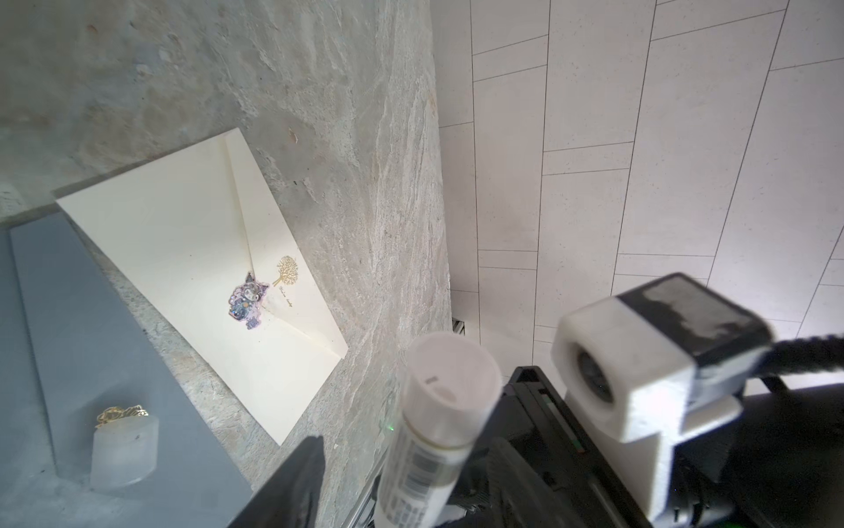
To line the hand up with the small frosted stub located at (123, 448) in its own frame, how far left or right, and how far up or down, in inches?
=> 5.8 in to the left; 2.1 in down.
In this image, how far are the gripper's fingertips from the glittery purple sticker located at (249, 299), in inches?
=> About 7.3 in.
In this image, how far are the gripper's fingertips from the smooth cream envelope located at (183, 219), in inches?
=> About 7.4 in.
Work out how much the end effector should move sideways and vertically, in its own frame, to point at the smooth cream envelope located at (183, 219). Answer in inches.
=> 5.5 in to the left; 1.5 in up.
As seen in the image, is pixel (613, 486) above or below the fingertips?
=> Below.
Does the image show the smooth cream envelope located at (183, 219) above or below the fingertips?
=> Above.
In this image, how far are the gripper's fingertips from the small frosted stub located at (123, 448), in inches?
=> About 6.3 in.
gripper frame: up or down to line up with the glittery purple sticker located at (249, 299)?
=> Down.
